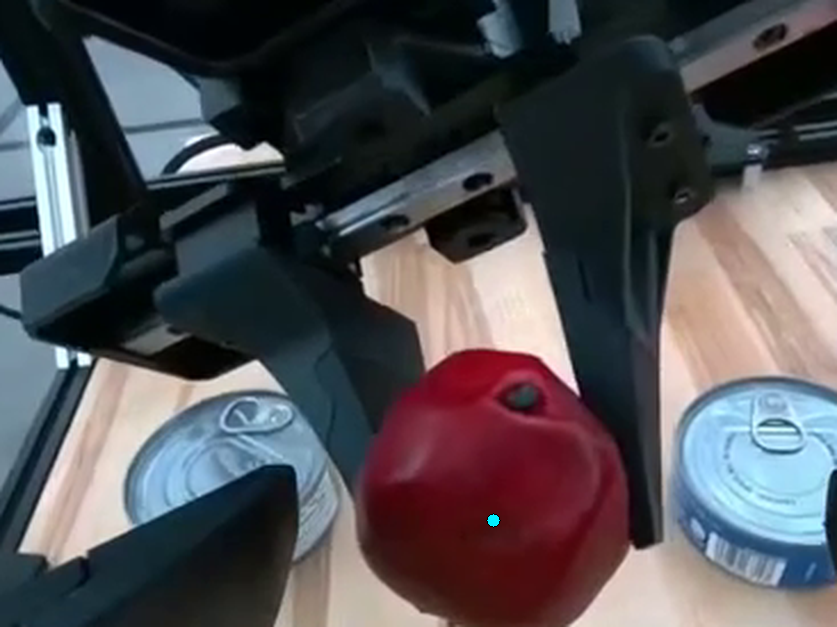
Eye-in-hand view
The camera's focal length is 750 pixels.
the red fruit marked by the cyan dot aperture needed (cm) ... 4.1
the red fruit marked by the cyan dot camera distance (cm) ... 10.1
